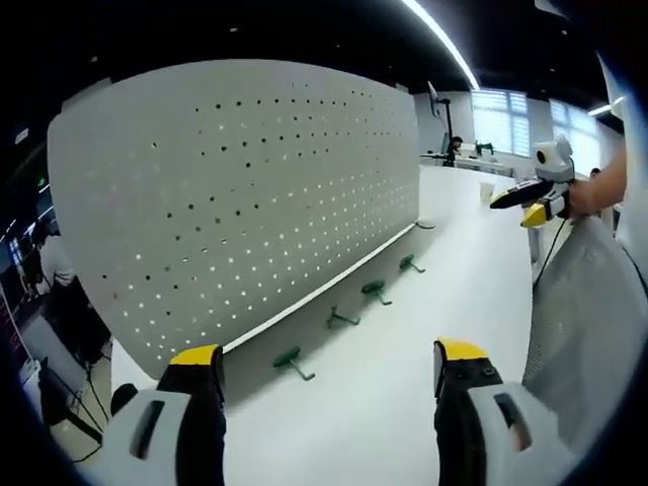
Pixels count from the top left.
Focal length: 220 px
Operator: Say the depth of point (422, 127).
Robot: about 435.8 cm
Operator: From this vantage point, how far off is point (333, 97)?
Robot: about 27.6 cm
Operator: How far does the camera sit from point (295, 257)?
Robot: about 31.3 cm
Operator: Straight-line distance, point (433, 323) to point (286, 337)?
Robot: about 21.6 cm
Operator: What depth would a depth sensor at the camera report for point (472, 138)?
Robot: about 392.3 cm
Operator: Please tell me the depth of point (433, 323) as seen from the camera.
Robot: about 26.9 cm
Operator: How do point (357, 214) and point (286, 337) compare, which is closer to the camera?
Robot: point (286, 337)
